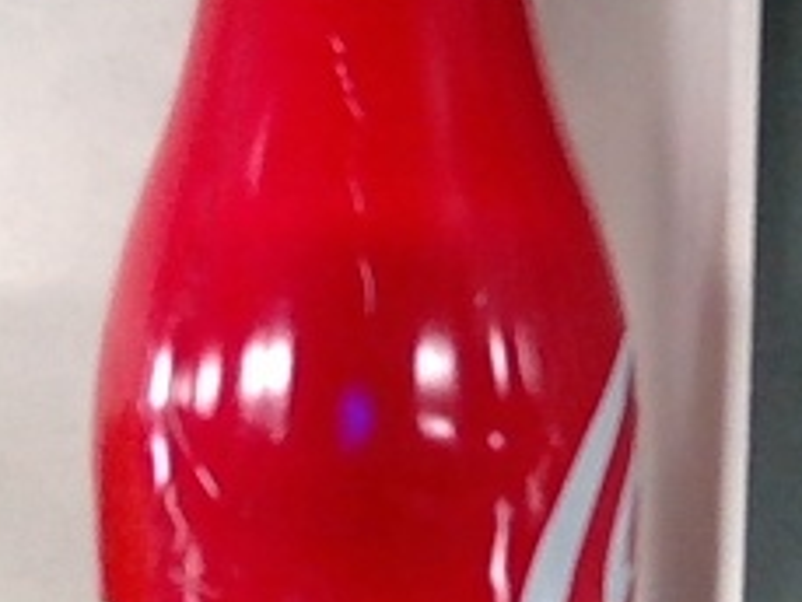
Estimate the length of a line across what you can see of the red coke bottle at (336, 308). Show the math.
Physical size: about 4.3 cm
Opposite edges: (113, 308), (618, 308)
Size in pixels = 618 - 113 = 505 px
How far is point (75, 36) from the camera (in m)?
0.163
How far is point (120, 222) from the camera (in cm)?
16.4
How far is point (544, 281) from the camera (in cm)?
11.0
